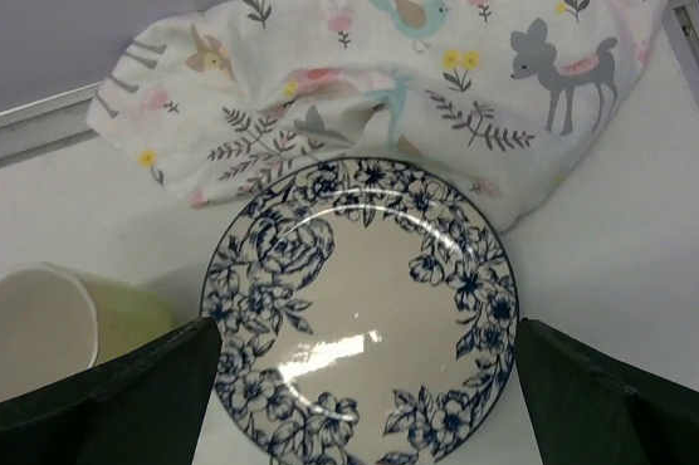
### Should someone push the cup near (28,331) leftward, as the camera sees it, to bring it within the gripper's reach?
no

### To group a napkin with the cup near (28,331), which side of the photo, right or left, should it be placed on?
left

